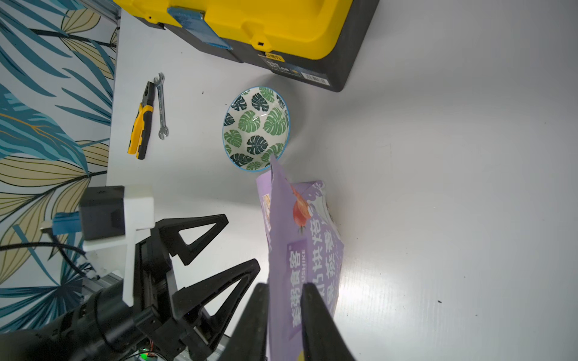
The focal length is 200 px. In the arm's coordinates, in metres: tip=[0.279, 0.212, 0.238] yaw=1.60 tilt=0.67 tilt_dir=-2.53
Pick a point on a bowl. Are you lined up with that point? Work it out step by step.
Bowl: pixel (257, 121)
Going straight down, the gripper lands at: (285, 293)
Offset right in the image ≈ -0.147 m
Offset up in the image ≈ 0.165 m
Image right, in the arm's axes = (cos(yaw), sin(yaw)) = (cos(1.60), sin(1.60)) = (-0.029, 1.000)
Image up, in the arm's axes = (-sin(yaw), cos(yaw)) = (-1.000, -0.029)
Move = offset right × image right + offset up × image up = -0.147 × (-0.029, 1.000) + 0.165 × (-1.000, -0.029) = (-0.161, -0.152) m
New position = tip + move = (0.279, 0.212) + (-0.161, -0.152) = (0.118, 0.060) m
Distance to move = √((-0.161)² + (-0.152)²) = 0.221 m
Lined up (within 0.02 m)? 0.221 ≥ 0.02, so no
